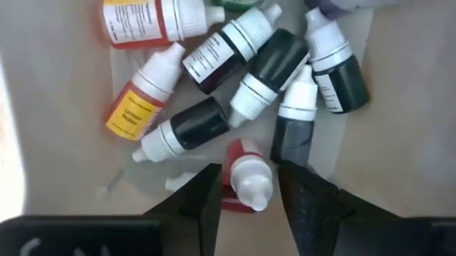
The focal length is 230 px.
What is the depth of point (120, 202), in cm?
12.1
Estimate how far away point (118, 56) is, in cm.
11.1
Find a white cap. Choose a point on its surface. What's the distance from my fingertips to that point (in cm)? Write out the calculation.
Where the fingertips would meet: pixel (251, 168), depth ≈ 10.9 cm
White cap: pixel (298, 106), depth ≈ 10.4 cm
Ahead = object depth − fingertip depth = 10.4 − 10.9 = -0.5 cm
Right of the fingertips ≈ 2.0 cm
Down from the fingertips ≈ -2.9 cm
Distance = √(ahead² + right² + down²) = √((-0.5)² + 2.0² + (-2.9)²) = 3.6 cm
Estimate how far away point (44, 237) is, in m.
0.04
